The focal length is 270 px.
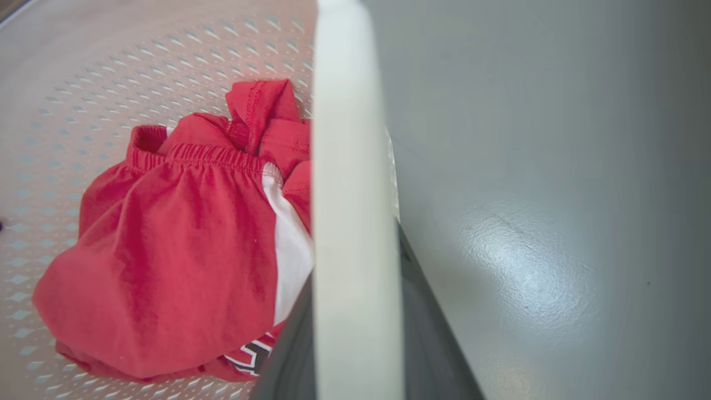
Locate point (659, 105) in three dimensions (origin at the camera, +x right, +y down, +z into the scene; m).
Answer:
(0.189, -0.058, 0.160)

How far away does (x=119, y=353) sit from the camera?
0.138 m

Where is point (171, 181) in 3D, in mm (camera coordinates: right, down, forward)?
(-103, -10, 151)

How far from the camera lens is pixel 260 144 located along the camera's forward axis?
0.533 ft

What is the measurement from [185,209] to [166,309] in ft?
0.170

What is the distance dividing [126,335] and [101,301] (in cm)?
2.2

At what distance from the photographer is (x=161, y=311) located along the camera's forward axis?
5.41 inches

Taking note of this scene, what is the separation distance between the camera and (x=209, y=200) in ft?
0.485

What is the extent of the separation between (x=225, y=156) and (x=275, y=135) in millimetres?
31

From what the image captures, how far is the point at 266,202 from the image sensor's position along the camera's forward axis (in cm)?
14.8

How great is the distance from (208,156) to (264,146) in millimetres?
31

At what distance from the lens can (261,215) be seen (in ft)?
0.483

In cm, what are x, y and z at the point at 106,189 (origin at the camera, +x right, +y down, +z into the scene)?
(-17.6, -0.7, 18.7)

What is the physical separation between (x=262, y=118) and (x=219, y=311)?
0.356ft

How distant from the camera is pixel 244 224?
0.144 metres

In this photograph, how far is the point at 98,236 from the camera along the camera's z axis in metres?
0.147

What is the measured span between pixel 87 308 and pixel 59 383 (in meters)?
0.087

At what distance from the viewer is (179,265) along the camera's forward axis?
139 millimetres
